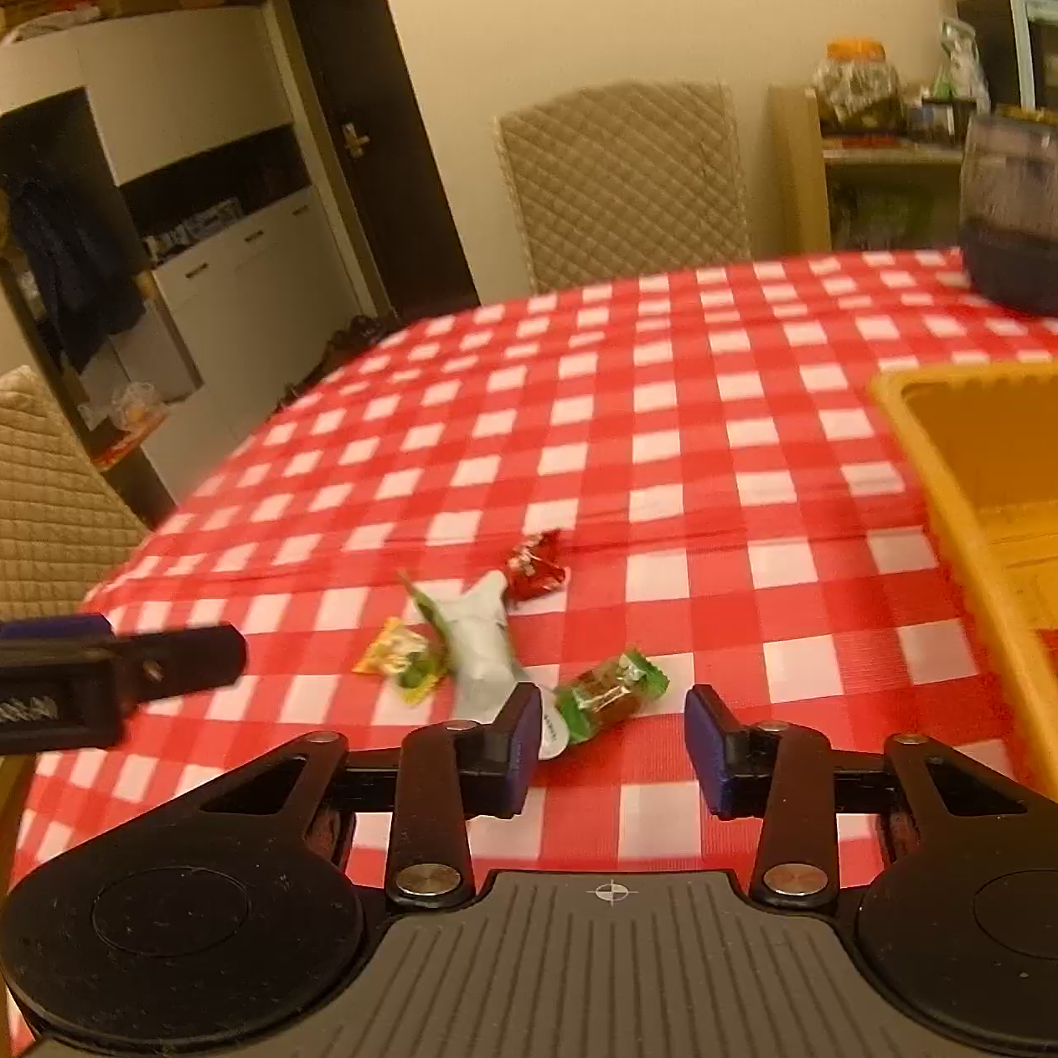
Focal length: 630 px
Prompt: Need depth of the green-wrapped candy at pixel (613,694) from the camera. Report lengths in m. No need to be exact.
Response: About 0.22 m

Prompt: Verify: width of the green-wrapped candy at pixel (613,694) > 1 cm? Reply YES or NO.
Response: YES

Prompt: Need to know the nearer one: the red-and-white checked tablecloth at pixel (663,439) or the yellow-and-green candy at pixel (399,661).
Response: The yellow-and-green candy

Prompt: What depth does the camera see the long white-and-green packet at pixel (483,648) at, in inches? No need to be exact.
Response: About 9 in

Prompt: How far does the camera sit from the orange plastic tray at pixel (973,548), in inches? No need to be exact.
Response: About 7 in

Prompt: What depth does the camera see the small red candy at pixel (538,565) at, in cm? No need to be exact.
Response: About 28 cm

